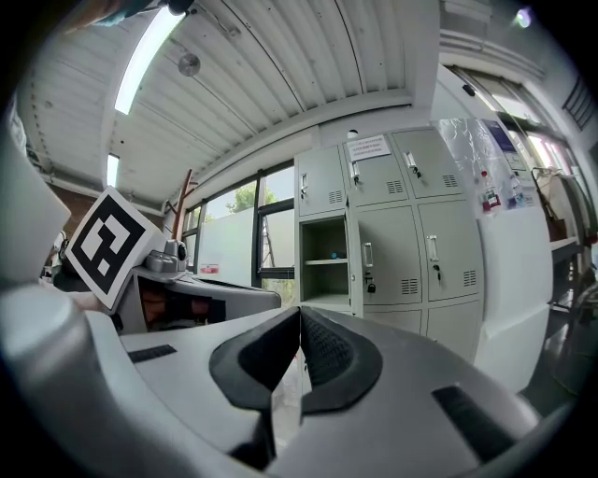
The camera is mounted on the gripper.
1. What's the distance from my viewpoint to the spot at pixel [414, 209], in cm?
51.1 cm.
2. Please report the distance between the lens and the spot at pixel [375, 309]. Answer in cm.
51.7 cm.
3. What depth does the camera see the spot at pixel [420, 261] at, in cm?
46.9 cm.
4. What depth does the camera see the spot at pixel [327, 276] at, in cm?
103.0 cm.
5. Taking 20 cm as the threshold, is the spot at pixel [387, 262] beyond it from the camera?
Yep.
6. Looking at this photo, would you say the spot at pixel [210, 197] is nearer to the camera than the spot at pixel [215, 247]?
Nope.
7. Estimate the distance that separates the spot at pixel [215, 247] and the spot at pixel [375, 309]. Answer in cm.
259.2 cm.
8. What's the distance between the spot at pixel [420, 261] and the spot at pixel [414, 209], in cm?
22.7 cm.
